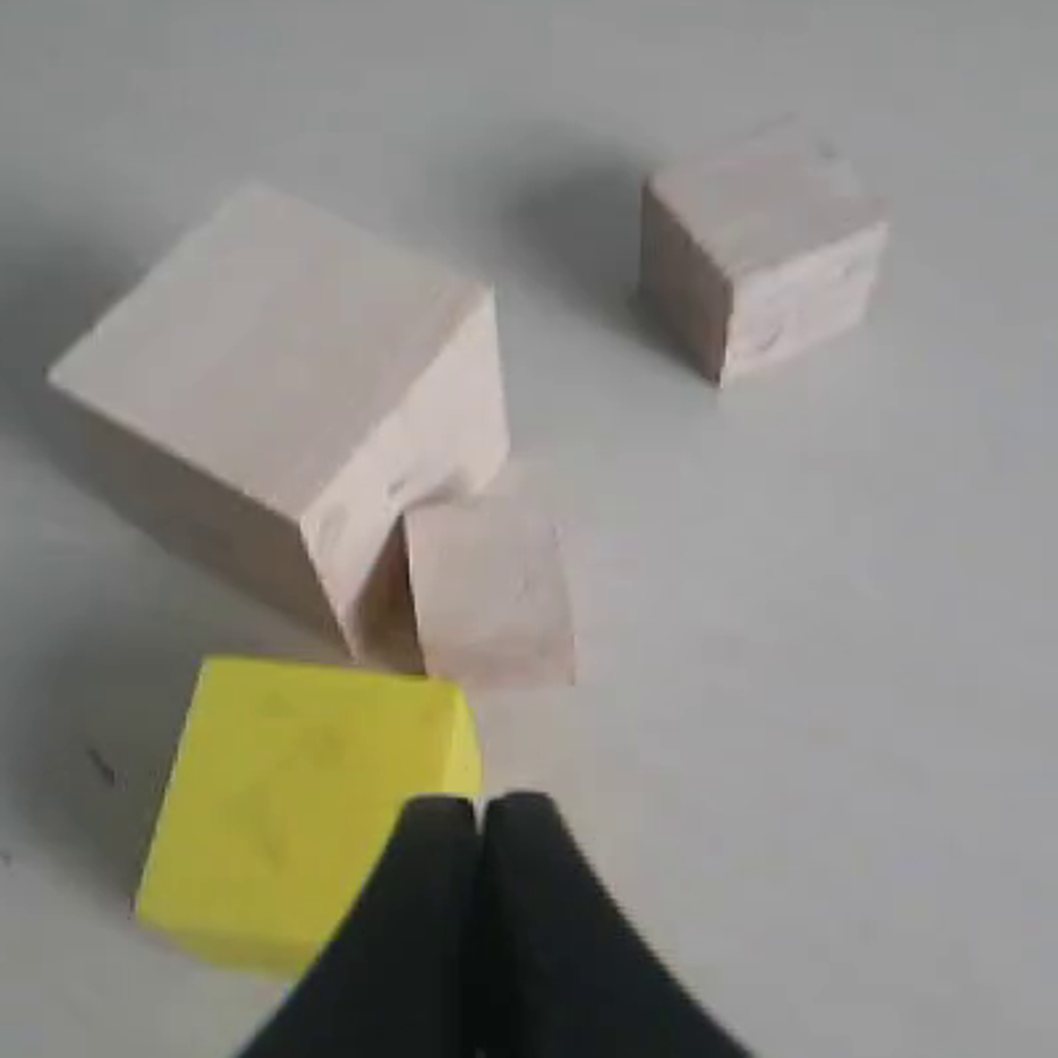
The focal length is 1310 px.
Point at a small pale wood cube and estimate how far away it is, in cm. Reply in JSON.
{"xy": [761, 232], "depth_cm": 36.5}
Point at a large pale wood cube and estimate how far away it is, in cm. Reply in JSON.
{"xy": [293, 381], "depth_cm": 31.3}
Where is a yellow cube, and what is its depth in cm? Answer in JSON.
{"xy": [299, 764], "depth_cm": 28.4}
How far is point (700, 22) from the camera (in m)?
0.486
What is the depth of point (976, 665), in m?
0.345
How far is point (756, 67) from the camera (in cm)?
47.1
